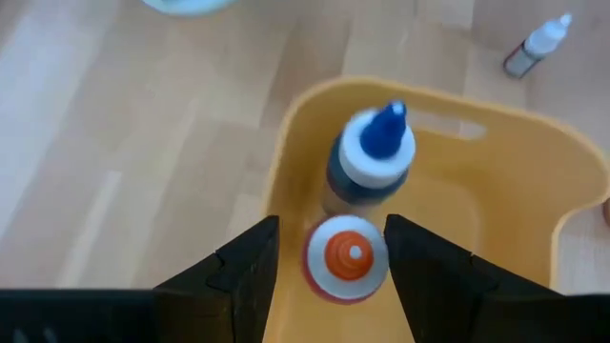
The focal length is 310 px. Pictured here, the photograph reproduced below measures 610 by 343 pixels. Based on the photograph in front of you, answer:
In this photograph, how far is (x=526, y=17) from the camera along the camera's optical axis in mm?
249

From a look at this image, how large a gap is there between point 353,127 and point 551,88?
0.685 ft

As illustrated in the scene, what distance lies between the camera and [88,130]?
218mm

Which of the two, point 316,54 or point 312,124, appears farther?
point 316,54

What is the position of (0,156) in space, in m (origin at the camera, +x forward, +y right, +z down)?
(0.212, -0.213, -0.012)

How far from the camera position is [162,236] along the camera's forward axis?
0.648 ft

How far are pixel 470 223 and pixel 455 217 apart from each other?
0.033 ft

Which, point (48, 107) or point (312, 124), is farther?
point (48, 107)

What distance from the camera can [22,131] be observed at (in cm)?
21.8

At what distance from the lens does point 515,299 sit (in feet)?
0.165

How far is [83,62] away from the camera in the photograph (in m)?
0.234

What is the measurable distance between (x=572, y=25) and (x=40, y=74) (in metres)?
0.419

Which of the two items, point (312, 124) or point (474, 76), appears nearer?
point (312, 124)

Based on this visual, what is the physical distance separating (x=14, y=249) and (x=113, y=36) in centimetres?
16.7

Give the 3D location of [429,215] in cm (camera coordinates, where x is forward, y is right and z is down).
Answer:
(20.1, 7.9, 2.7)

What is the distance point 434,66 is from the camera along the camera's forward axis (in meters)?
0.236

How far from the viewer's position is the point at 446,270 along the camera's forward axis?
69 millimetres
